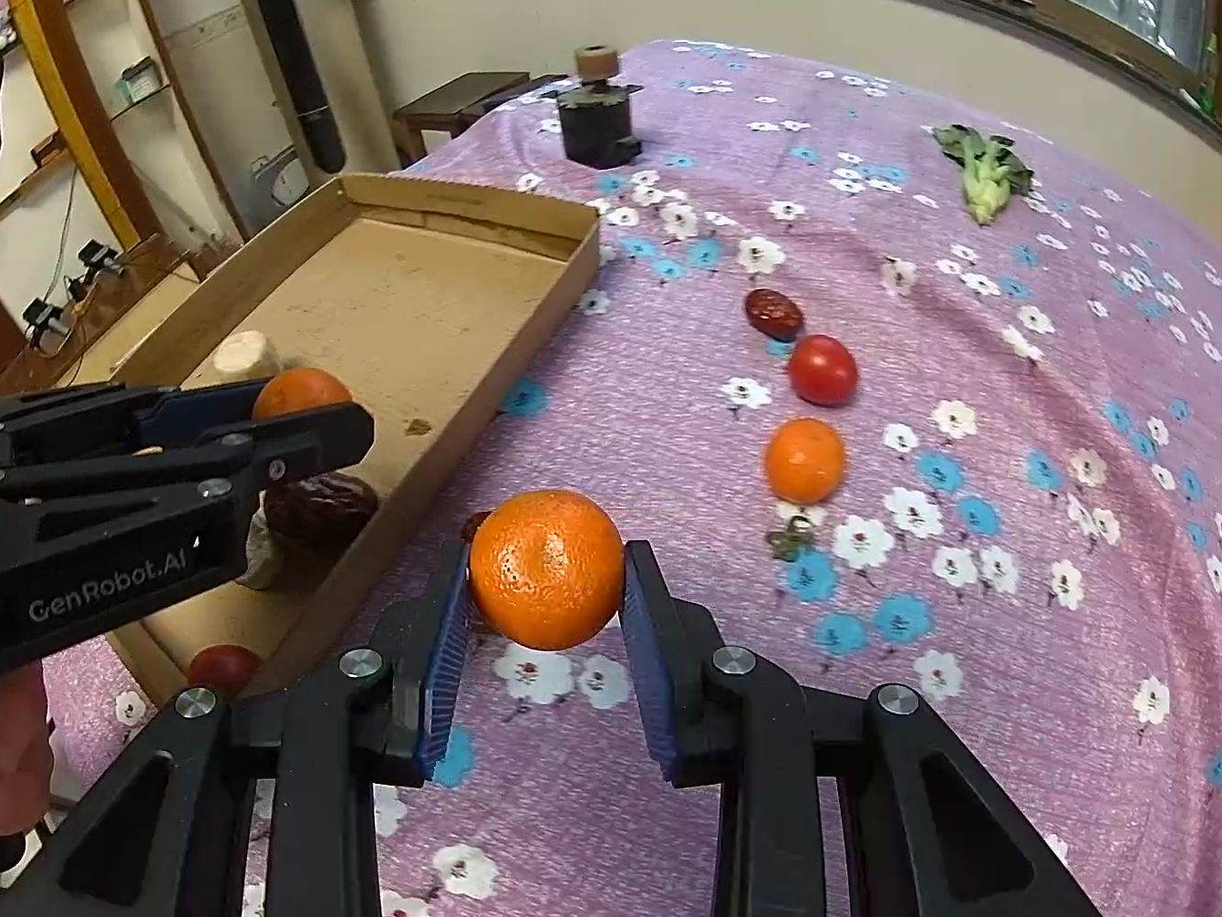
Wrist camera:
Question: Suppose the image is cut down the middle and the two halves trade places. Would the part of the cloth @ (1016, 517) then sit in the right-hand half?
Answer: no

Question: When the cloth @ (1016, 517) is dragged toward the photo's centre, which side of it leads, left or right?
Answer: left

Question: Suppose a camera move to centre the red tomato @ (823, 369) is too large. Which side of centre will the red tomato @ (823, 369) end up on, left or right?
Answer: left

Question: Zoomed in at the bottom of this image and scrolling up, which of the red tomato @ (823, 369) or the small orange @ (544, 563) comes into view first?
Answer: the small orange

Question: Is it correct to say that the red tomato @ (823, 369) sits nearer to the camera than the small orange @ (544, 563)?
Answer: no

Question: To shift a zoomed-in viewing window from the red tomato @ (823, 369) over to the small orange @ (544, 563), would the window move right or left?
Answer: left

